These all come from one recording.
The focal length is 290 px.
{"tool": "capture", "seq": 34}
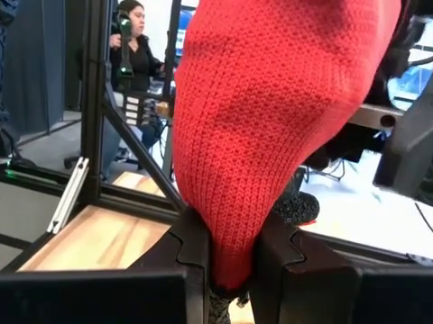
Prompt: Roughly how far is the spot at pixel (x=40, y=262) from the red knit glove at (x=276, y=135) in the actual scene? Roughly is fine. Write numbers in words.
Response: Five hundred three millimetres.

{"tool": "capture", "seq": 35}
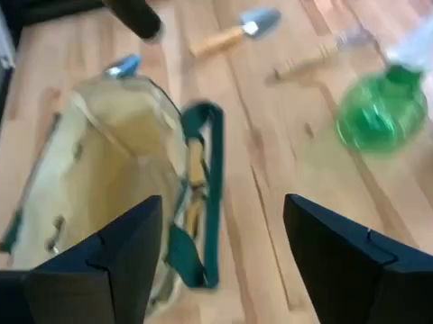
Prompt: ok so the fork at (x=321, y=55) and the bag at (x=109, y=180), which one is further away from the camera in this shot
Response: The fork.

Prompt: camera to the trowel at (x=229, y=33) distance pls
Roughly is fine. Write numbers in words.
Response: Four hundred sixty-five millimetres.

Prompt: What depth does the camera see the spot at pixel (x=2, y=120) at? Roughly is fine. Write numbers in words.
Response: Four hundred fifty-two millimetres.

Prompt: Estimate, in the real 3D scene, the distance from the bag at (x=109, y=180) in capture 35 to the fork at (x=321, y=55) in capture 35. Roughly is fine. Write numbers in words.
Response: Three hundred forty-seven millimetres.

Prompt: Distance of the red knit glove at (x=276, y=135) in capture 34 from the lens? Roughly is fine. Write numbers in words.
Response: Seventy-seven millimetres.

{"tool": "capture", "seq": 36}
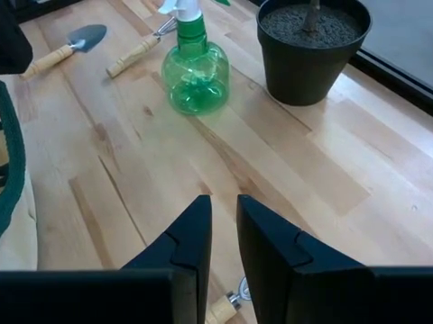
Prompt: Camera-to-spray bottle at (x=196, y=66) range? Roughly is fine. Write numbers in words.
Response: Three hundred forty-two millimetres.

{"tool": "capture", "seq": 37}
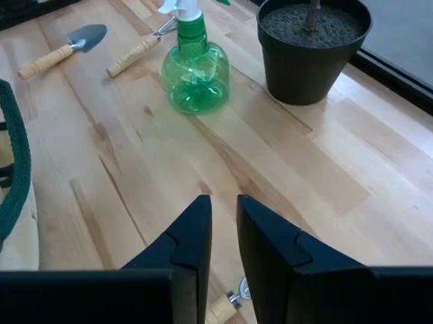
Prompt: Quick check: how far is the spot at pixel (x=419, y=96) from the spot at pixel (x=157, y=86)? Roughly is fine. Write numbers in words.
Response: Three hundred thirty-six millimetres.

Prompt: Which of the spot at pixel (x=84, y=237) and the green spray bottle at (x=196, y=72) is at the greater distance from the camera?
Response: The green spray bottle at (x=196, y=72).

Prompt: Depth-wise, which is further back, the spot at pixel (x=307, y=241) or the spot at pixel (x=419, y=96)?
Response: The spot at pixel (x=419, y=96).

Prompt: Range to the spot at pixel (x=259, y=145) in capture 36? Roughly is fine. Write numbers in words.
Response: Three hundred fifty millimetres.

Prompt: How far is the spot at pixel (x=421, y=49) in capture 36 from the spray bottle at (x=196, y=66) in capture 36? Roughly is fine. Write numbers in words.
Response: One thousand eight hundred ninety millimetres.

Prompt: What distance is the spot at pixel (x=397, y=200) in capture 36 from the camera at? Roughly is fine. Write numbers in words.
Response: Three hundred two millimetres.

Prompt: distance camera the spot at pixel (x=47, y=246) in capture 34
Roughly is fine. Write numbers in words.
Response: Four hundred eighty-two millimetres.

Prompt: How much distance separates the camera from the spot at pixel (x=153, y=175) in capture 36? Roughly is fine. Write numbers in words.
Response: Three hundred thirty-two millimetres.

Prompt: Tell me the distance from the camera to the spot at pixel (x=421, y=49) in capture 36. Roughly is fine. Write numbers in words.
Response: One thousand seven hundred ten millimetres.

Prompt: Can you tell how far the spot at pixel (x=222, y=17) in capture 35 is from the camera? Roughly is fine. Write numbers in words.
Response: Five hundred seven millimetres.

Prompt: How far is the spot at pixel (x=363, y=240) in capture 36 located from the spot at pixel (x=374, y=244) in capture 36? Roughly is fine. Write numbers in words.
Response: Ten millimetres.

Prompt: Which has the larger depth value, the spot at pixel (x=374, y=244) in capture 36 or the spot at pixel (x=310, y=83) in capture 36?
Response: The spot at pixel (x=310, y=83) in capture 36.

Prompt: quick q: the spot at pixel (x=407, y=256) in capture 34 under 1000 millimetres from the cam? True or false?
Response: True.

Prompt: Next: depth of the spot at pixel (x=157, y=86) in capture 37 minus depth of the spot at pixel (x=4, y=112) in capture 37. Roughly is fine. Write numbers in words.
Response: One hundred ninety-six millimetres.

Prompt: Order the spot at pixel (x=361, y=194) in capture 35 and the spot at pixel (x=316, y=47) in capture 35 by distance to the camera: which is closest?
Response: The spot at pixel (x=361, y=194) in capture 35.

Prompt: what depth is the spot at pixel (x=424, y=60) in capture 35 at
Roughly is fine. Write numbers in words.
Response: Two hundred sixty-two millimetres.

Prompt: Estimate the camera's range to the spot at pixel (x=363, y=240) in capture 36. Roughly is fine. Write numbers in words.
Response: Two hundred eighty millimetres.

